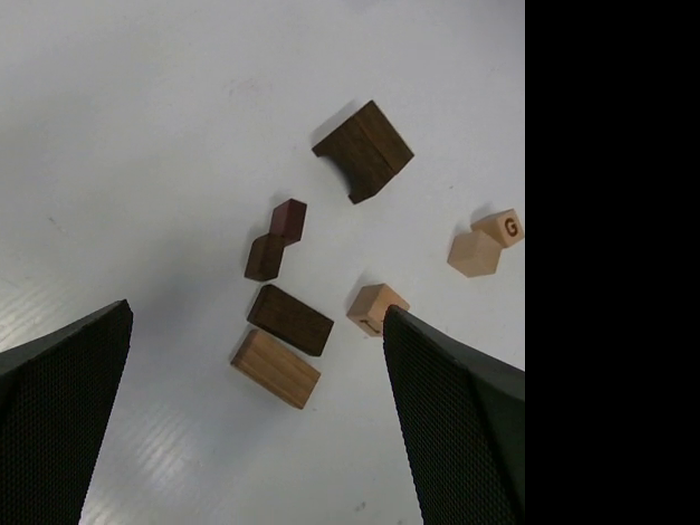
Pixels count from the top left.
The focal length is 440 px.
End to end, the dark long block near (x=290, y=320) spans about 61 millimeters.
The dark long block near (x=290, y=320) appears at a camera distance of 312 millimeters.
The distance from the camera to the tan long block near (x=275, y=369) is 302 millimeters.
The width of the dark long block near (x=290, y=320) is 31 millimeters.
